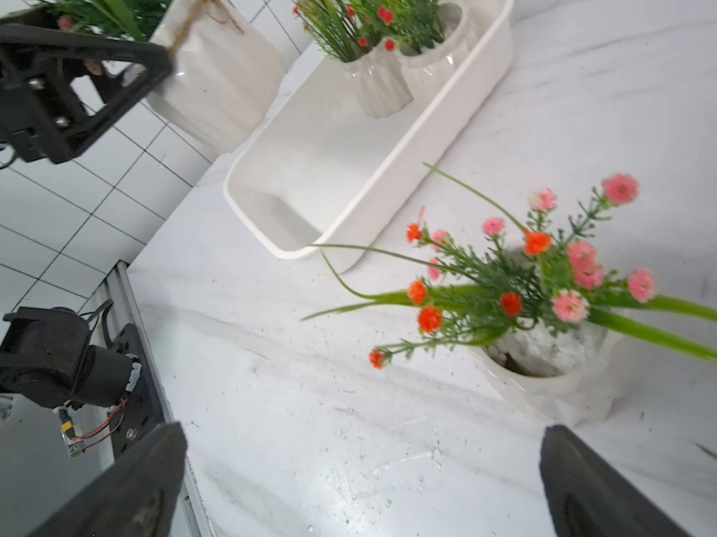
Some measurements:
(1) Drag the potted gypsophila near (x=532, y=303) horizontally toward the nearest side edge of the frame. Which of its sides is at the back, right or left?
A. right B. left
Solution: B
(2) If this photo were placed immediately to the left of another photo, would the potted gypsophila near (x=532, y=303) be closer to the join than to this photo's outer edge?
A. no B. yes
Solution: B
